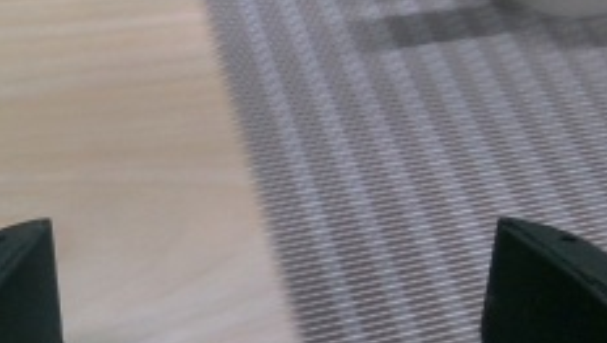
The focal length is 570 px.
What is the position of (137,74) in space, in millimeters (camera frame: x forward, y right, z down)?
(156, -47, -27)

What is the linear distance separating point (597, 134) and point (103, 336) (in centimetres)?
14.7

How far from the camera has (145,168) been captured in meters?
0.141

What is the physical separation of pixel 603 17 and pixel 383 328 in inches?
5.48

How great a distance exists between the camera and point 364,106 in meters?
0.165

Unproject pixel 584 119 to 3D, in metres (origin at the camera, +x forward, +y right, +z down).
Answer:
(0.179, 0.080, -0.015)

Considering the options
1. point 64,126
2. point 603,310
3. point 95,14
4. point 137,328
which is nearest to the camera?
point 603,310

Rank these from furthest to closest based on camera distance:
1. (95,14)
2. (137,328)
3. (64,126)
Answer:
(95,14) > (64,126) > (137,328)

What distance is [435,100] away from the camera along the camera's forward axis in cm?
17.2

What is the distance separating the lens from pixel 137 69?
15.8 cm

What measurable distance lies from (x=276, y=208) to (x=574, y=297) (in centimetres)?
7.5

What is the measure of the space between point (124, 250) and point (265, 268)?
3.4 cm

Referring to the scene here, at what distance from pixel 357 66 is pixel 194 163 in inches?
2.31

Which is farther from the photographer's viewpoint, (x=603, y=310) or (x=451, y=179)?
(x=451, y=179)

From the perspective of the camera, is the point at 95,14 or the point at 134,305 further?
the point at 95,14

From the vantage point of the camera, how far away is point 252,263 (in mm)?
133

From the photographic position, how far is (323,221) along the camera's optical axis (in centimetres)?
14.3

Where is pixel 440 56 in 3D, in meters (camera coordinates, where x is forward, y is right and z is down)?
(0.182, 0.040, -0.034)

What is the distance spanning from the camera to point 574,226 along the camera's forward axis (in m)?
0.158

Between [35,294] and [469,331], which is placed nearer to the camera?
[35,294]

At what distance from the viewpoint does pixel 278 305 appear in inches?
5.09

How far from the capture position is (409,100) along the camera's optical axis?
0.557 feet

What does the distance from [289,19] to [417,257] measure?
82mm
